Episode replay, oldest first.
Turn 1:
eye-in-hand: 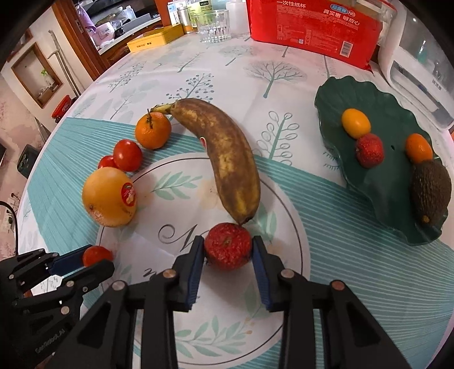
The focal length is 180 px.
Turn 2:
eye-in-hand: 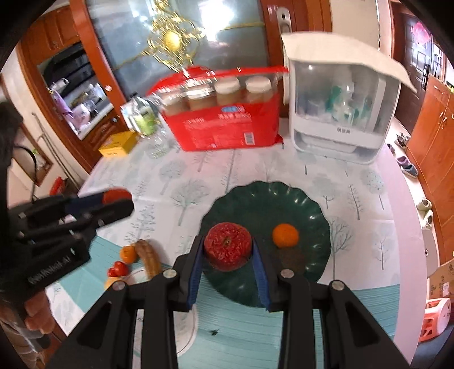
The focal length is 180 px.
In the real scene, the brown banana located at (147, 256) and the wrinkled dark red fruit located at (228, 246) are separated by 264 mm, point to point.
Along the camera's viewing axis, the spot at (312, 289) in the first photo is 67 mm out.
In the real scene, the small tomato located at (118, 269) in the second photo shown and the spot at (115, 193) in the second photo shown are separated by 265 mm, point to point.
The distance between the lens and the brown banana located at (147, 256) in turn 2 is 297 mm.
